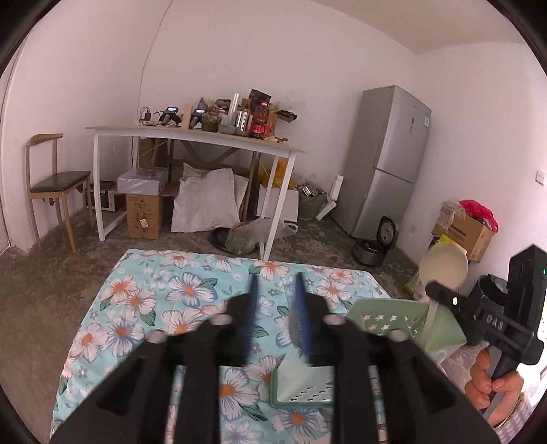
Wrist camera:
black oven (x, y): not in this picture
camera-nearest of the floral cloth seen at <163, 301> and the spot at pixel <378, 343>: the spot at pixel <378, 343>
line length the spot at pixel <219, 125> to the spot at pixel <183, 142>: 78.3 centimetres
